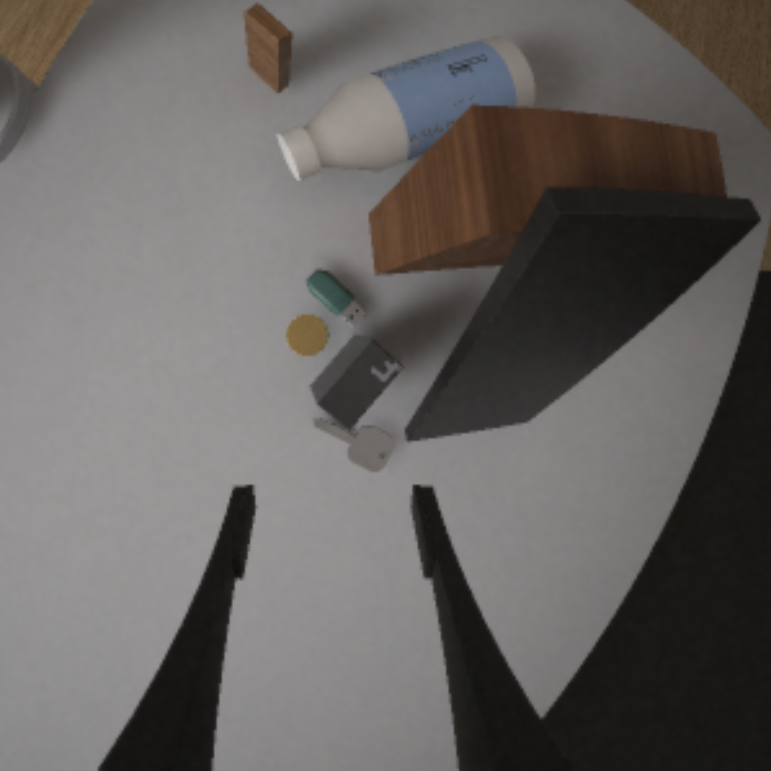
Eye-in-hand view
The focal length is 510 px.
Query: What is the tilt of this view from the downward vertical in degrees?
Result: 14°
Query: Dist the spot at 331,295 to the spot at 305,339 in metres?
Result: 0.031 m
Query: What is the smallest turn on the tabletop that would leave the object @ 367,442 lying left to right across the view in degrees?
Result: 29°
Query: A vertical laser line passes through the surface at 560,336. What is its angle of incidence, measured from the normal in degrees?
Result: 61°
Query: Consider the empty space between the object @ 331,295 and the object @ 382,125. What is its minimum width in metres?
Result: 0.053 m
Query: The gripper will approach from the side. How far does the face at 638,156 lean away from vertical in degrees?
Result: 90°
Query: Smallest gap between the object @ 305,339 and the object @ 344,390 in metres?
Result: 0.009 m
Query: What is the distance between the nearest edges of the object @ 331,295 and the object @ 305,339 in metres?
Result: 0.008 m
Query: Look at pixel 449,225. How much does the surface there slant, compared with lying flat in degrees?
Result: 90°
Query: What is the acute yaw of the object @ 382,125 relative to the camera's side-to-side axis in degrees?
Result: 25°
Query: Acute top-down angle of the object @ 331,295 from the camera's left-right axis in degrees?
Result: 43°
